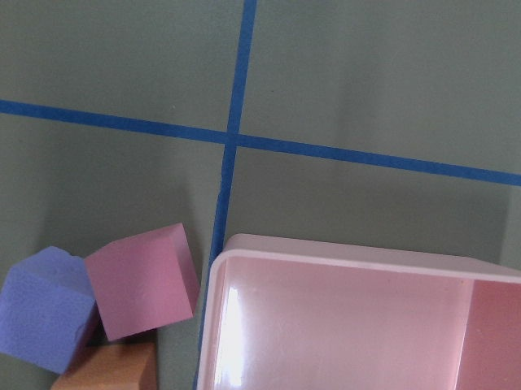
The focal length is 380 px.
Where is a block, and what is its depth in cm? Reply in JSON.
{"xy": [50, 318], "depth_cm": 25.2}
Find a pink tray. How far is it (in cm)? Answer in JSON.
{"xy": [306, 314], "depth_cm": 32.5}
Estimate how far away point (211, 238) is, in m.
0.316
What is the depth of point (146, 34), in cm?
29.6
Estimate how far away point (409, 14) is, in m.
0.312
